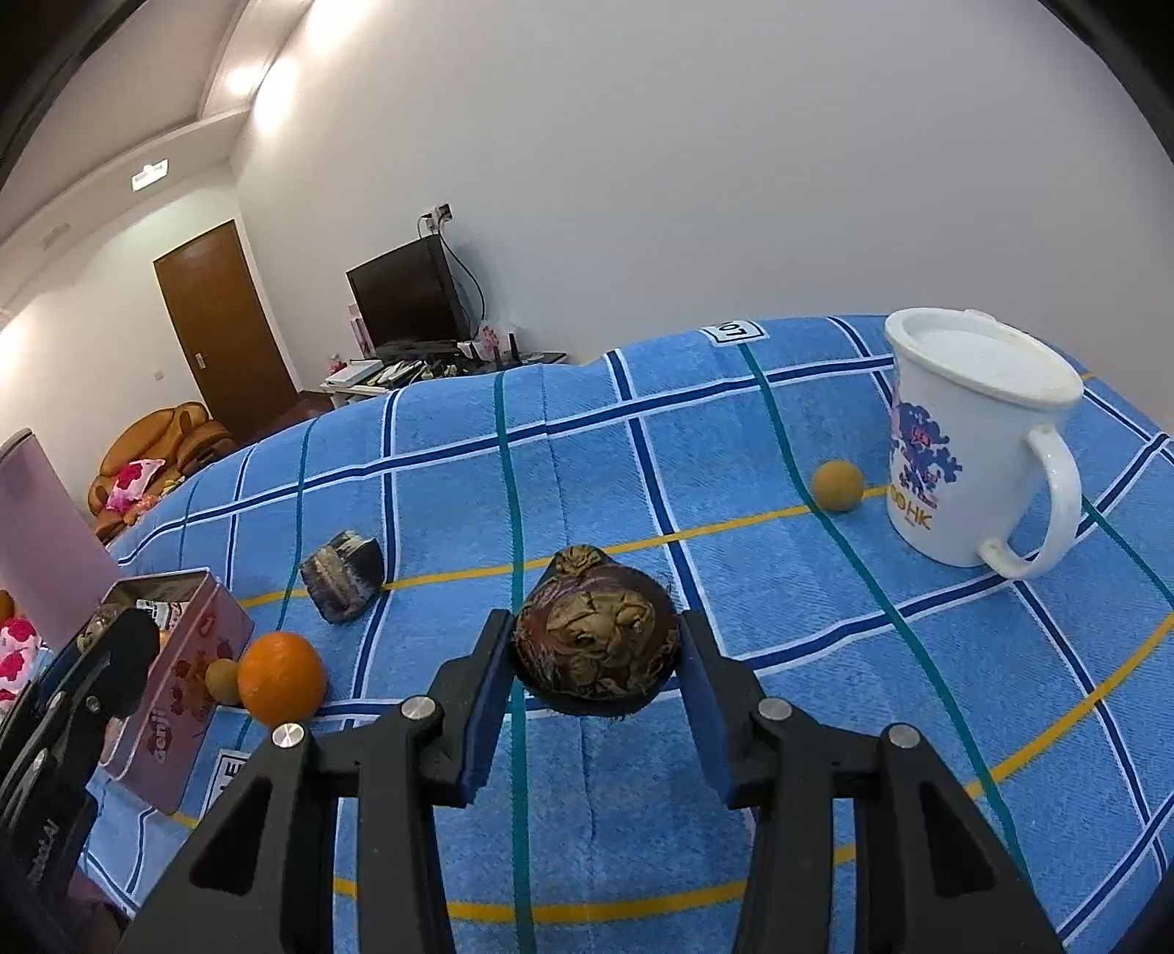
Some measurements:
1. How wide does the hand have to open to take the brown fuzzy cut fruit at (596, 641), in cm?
Probably around 4.0 cm.
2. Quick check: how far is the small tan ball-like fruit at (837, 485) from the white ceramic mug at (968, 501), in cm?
It comes to 7.1 cm.
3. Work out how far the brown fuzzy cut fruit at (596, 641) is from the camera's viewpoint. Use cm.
The camera is 9.9 cm from the brown fuzzy cut fruit at (596, 641).
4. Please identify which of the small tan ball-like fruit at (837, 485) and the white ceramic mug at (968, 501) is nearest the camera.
The white ceramic mug is nearer.
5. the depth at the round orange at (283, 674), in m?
It's 0.155 m away.
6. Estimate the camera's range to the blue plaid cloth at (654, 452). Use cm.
Roughly 24.1 cm.
